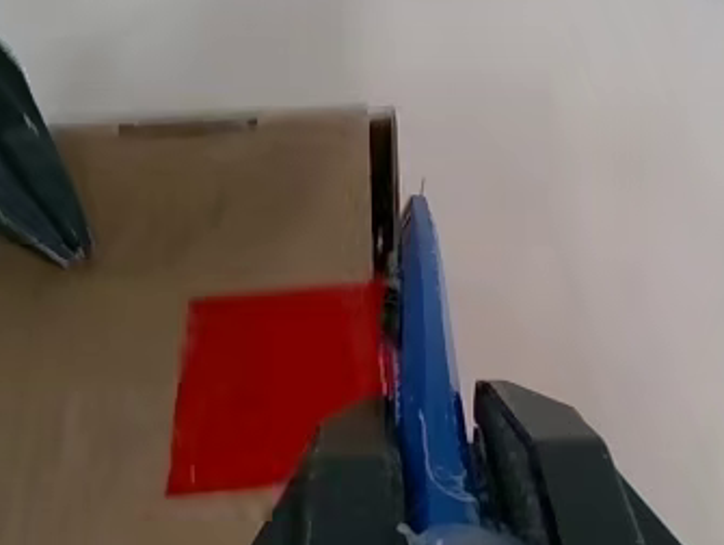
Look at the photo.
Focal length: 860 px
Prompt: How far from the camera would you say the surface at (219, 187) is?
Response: Approx. 188 millimeters

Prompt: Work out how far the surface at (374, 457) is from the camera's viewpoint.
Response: Approx. 73 millimeters

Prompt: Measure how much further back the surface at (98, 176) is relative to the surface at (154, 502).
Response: Approx. 44 millimeters

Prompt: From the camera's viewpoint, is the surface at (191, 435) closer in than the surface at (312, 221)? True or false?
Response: True

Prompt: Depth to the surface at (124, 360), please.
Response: Approx. 168 millimeters

